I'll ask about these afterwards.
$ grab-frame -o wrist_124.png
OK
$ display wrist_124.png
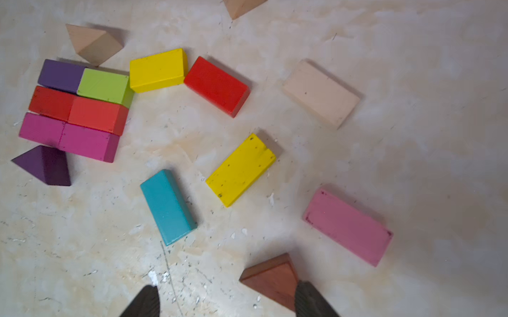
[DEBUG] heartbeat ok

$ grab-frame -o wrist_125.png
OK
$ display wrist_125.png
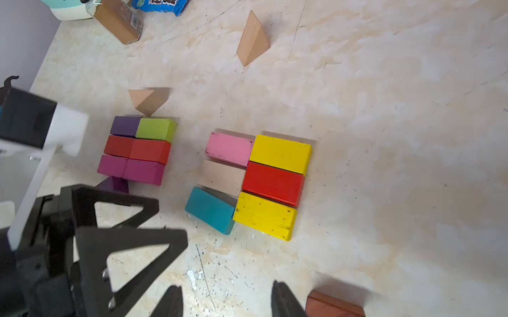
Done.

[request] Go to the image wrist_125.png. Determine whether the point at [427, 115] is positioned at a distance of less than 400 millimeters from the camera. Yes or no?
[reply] yes
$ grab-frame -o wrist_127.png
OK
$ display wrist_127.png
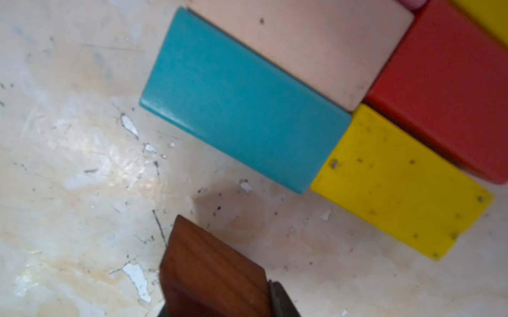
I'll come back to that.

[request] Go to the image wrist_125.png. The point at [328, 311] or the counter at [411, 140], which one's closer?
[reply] point at [328, 311]
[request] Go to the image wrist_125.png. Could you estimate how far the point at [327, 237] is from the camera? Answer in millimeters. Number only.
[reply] 243
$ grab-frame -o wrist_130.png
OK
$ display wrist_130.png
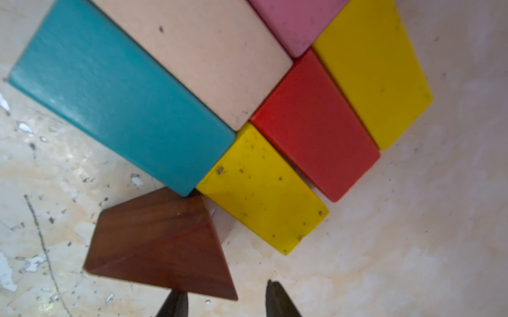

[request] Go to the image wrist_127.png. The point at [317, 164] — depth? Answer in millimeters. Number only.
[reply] 83
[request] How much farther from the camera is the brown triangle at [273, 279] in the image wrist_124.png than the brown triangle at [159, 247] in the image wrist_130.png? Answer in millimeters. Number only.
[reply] 110
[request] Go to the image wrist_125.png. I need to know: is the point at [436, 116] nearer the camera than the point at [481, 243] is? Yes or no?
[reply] no
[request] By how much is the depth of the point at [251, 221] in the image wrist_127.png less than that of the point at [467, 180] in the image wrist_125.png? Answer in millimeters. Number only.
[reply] 121
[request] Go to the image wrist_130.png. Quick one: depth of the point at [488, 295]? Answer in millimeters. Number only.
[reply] 301
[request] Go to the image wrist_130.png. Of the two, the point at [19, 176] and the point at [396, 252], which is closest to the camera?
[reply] point at [19, 176]
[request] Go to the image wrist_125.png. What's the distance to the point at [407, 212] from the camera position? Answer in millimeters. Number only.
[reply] 230
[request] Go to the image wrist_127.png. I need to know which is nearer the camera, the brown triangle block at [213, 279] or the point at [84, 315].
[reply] brown triangle block at [213, 279]
